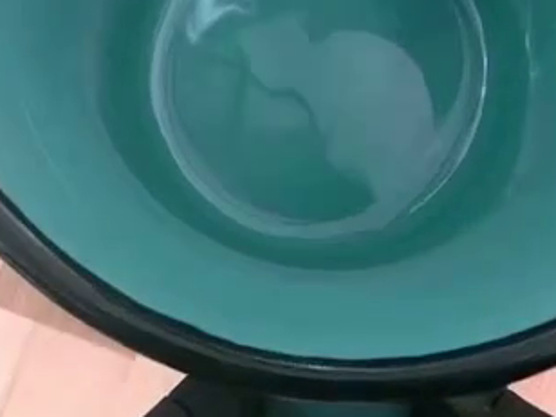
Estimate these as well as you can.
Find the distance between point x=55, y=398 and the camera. I'd say 16.8 cm.
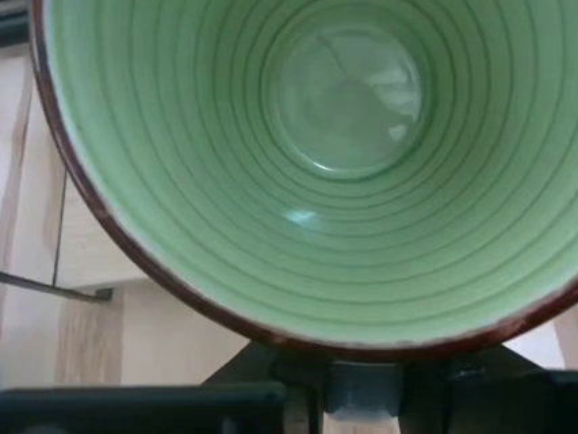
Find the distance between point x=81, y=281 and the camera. I'd say 25.4 cm.
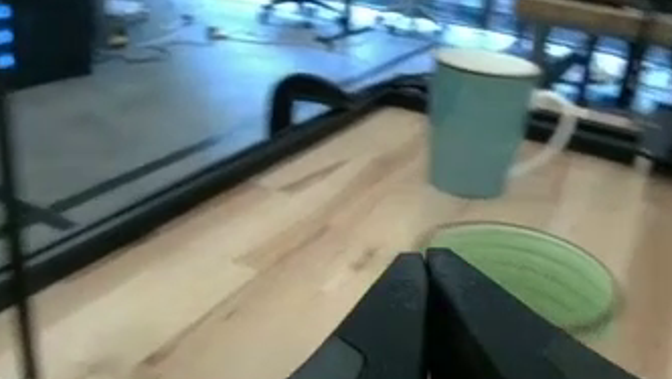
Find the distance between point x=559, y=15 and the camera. I'd say 183.2 cm.
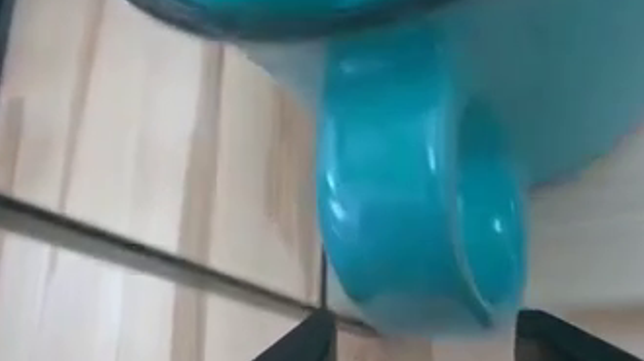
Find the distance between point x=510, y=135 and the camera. I'd say 12.6 cm.
